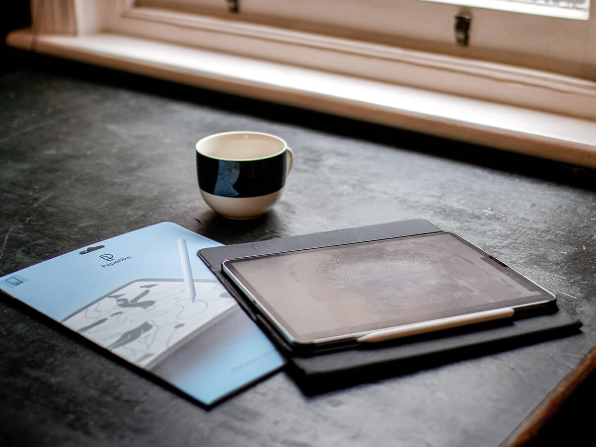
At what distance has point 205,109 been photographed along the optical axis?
1.27 m

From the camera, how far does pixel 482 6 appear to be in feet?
3.87

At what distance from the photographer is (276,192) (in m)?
0.78

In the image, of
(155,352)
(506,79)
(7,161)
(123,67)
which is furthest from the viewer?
(123,67)

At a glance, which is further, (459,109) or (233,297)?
(459,109)

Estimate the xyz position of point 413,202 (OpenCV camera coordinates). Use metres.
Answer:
(0.16, -0.03, 0.85)

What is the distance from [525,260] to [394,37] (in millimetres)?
760

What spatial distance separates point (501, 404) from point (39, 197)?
664 mm

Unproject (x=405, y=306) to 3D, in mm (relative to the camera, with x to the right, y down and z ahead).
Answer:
(100, 77, 569)

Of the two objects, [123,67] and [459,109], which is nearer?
[459,109]

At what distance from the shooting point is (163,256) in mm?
683

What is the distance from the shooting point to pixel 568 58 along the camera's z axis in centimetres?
111

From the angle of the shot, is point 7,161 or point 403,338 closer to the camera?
point 403,338

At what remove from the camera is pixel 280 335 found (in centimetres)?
53

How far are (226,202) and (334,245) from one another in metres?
0.15

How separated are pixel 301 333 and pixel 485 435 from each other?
17 centimetres

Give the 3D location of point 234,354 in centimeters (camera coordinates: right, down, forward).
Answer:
(-5, 11, 53)

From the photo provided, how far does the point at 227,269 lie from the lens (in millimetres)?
630

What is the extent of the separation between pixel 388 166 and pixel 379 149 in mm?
88

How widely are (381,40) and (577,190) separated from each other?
60cm

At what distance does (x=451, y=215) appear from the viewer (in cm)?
81

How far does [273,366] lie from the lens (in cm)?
51

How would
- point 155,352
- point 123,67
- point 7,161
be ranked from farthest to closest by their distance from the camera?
point 123,67 > point 7,161 > point 155,352
